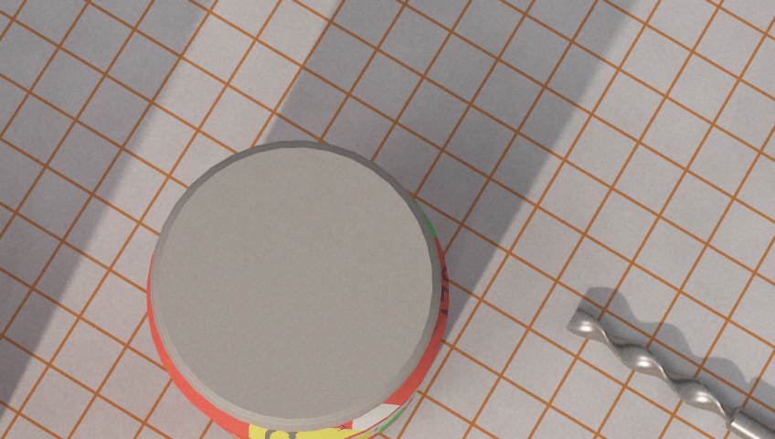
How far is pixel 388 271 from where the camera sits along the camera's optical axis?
382mm

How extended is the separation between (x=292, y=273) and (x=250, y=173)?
0.02m

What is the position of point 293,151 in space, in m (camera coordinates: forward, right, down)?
(0.386, -0.020, -0.014)

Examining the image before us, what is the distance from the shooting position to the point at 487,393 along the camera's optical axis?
48.0cm

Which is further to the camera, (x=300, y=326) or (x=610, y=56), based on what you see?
(x=610, y=56)

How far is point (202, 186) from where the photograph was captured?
15.13 inches

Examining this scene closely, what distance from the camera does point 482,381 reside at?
481mm

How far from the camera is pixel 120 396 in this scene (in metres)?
0.48

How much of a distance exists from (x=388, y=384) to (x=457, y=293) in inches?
4.26

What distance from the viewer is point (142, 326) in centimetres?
48.1

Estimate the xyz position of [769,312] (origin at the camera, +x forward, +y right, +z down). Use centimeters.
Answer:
(48.6, 10.1, 2.4)

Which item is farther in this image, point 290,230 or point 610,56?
point 610,56

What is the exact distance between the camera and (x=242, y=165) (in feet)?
1.26

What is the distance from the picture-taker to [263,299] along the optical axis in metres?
0.38

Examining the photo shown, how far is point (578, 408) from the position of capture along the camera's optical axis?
480 mm

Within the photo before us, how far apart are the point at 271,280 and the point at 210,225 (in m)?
0.02

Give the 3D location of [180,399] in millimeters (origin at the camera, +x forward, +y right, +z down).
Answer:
(478, -54, 47)

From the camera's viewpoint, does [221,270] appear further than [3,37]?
No

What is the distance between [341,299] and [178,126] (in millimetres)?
125

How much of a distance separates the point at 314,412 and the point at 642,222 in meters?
0.14

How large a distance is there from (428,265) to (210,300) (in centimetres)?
4.5
